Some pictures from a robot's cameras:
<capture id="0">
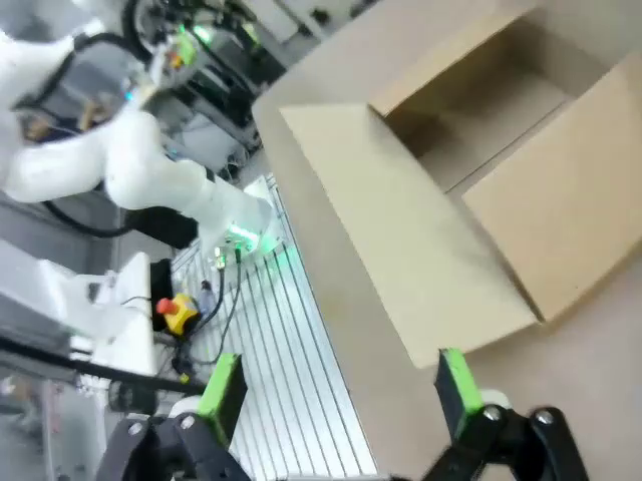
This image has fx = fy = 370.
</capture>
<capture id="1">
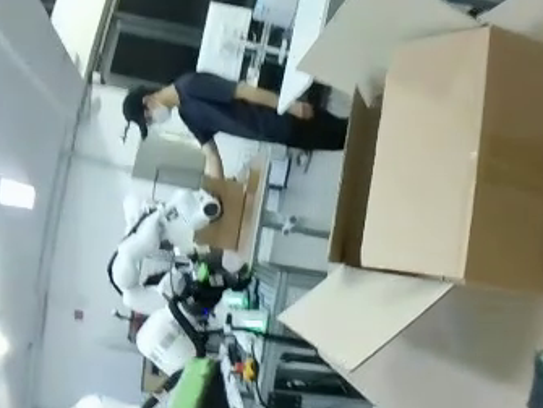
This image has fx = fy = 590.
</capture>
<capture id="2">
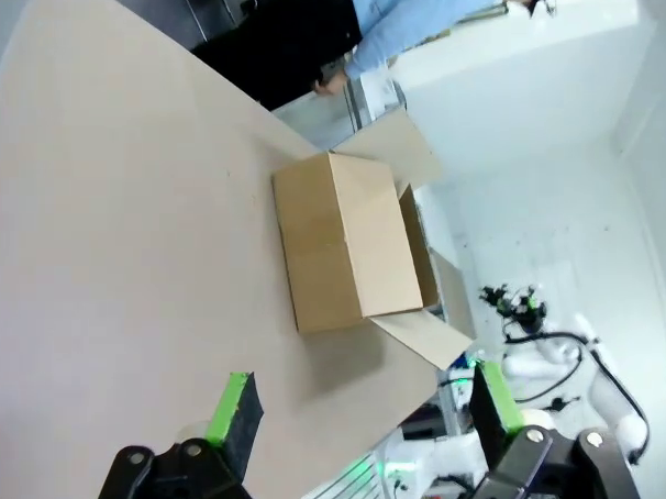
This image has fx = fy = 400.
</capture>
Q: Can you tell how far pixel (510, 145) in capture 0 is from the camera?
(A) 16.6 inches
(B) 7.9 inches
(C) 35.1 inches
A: (A)
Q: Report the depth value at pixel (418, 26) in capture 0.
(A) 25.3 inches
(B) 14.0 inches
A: (A)
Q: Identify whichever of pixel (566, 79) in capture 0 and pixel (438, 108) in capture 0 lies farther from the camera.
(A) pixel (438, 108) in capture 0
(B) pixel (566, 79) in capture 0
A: (A)
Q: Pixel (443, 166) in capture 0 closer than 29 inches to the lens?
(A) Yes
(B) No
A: (A)
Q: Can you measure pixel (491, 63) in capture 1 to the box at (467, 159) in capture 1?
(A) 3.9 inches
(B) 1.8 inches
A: (A)
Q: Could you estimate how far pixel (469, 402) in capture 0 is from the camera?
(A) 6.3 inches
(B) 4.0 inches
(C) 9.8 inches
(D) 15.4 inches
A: (B)
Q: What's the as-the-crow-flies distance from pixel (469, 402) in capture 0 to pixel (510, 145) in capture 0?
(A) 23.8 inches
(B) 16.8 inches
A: (B)
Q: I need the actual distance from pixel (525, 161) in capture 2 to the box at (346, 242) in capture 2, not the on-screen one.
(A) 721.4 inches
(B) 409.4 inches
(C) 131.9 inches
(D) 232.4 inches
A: (C)
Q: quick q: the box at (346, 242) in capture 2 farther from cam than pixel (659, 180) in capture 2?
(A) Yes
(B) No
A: (B)
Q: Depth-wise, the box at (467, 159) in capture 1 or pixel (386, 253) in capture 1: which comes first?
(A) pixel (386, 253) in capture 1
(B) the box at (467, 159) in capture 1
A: (B)
